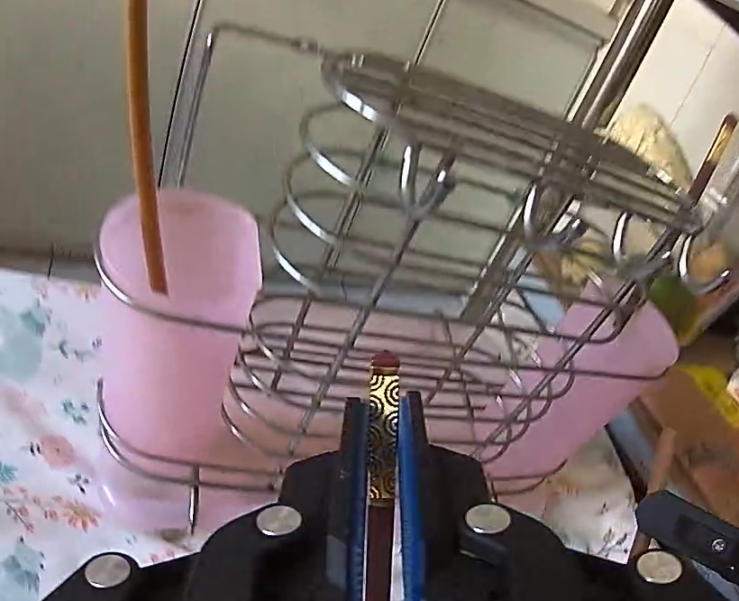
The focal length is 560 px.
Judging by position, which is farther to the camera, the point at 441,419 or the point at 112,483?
the point at 441,419

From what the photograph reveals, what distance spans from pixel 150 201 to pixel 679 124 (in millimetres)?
947

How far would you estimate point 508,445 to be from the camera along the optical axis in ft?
0.954

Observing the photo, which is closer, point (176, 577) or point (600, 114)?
point (176, 577)

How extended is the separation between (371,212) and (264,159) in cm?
26.0

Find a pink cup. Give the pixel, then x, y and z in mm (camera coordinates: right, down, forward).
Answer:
(178,325), at (-63, 9, 176)

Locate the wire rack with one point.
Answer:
(453,235)

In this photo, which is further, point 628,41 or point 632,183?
point 628,41

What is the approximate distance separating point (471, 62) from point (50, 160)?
0.787 metres

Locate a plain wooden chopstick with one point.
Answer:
(142, 99)

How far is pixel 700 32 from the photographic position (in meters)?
0.775

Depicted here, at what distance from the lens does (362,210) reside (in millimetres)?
1125

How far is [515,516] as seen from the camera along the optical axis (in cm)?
8.2

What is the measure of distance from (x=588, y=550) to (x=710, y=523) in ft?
0.664

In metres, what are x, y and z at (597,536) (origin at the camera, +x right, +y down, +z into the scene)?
(0.165, 0.175, 0.358)

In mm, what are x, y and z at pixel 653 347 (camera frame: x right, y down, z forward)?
(143, 25, 255)

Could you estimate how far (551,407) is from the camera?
0.902 ft

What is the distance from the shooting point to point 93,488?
25.9cm

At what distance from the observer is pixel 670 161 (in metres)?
0.497

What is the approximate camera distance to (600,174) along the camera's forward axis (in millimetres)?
181
